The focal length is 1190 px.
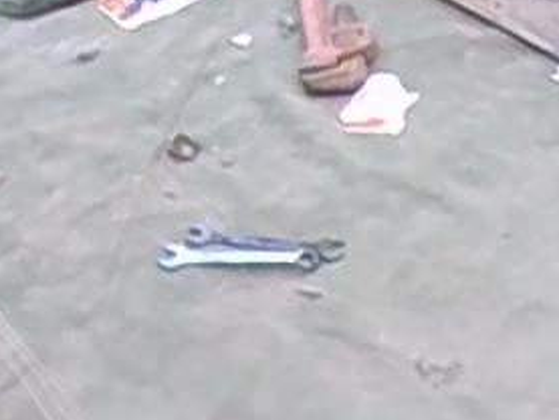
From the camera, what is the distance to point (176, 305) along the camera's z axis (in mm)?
1112

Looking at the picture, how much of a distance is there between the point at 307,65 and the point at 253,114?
91 mm

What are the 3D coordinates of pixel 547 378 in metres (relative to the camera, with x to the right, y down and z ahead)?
(0.225, 0.142, 0.989)

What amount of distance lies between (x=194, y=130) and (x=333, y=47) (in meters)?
0.185

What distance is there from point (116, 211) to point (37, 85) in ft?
0.764

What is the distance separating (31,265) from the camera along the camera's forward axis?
1173 millimetres

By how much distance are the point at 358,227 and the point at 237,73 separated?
275mm

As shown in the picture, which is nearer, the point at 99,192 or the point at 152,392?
the point at 152,392

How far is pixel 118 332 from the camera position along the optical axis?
1098 mm

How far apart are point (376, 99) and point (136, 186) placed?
26.6 centimetres

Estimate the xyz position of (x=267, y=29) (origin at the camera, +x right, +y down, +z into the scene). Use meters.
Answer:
(-0.014, -0.205, 1.351)

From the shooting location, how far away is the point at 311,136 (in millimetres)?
1220

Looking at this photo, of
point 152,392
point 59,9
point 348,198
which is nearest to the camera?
point 152,392

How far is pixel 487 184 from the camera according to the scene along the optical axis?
1.135 m

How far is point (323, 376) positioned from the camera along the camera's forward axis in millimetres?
1014

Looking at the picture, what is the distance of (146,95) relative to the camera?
4.355 ft

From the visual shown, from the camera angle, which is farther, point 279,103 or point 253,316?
point 279,103

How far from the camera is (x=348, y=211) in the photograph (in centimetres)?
115.2

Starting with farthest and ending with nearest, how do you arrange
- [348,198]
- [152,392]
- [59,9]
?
[59,9]
[348,198]
[152,392]

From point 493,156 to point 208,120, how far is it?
304mm

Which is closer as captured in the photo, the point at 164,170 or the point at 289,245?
the point at 289,245

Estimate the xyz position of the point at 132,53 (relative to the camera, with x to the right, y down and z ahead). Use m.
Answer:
(-0.167, -0.179, 1.376)

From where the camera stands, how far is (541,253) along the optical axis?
1065mm
